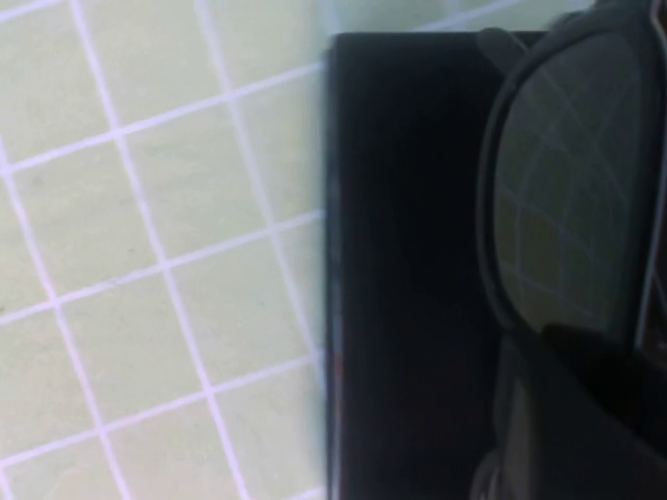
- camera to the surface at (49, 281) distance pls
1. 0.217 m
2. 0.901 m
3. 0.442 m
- 1. 0.217 m
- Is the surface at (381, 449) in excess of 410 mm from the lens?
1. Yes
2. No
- 2. No
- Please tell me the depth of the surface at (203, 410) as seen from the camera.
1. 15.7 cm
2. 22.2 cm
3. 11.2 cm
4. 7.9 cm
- 2. 22.2 cm
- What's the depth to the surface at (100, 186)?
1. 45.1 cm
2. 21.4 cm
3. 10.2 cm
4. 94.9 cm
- 2. 21.4 cm
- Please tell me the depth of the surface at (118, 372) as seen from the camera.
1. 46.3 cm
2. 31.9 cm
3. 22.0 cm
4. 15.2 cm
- 3. 22.0 cm
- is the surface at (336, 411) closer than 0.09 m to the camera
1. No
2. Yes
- 1. No
